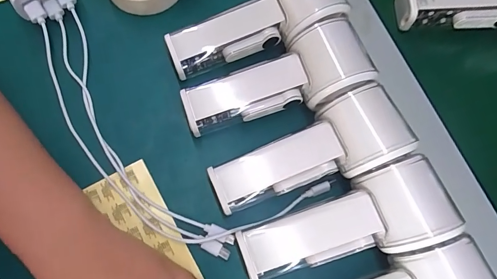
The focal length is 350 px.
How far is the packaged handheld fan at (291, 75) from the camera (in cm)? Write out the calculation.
Opposite edges: (189, 128), (362, 45)
Actual span ≈ 15.6 cm
Apparent span = √((362 - 189)² + (128 - 45)²) = 192 px
Distance = focal length · actual span / apparent span = 350 · 15.6 / 192 = 28.4 cm
